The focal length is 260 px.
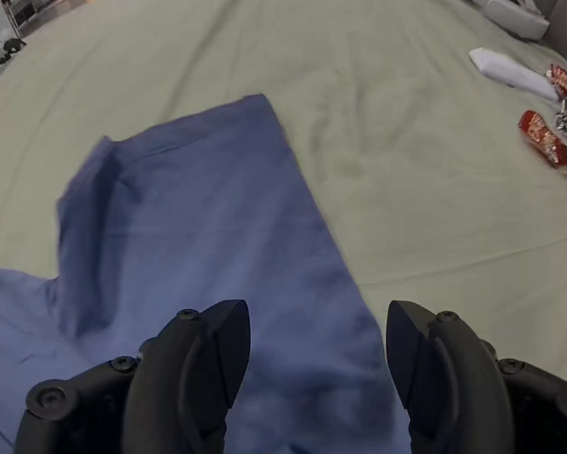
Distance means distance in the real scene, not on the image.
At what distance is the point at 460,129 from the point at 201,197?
208 mm

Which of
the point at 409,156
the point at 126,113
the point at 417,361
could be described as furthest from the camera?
the point at 126,113

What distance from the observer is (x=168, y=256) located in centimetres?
14.6

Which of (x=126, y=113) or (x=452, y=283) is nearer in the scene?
(x=452, y=283)

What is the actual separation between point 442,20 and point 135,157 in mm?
434

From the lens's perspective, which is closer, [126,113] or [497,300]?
[497,300]

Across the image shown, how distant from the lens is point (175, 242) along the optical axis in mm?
149

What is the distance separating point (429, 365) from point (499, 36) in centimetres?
49.5

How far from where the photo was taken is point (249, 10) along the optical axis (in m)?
0.260

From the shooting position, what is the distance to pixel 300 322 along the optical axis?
0.425ft

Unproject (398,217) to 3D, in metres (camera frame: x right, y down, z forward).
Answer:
(0.070, -0.005, 0.147)

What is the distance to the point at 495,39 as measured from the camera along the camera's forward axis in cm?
23.1

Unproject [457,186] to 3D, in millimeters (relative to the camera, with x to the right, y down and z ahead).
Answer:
(122, -26, 151)

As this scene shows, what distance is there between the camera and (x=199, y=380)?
0.069m

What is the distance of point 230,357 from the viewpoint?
94mm

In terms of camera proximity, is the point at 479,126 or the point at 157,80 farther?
the point at 157,80

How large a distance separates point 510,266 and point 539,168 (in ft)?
0.382

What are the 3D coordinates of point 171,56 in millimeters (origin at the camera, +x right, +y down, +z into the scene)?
(-130, -180, 225)

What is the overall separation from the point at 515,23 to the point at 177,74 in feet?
1.800

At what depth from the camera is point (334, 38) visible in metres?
0.222

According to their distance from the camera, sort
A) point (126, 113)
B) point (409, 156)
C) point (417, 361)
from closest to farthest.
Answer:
point (417, 361)
point (409, 156)
point (126, 113)

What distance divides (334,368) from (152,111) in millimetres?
232

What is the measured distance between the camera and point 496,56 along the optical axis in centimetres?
18.8
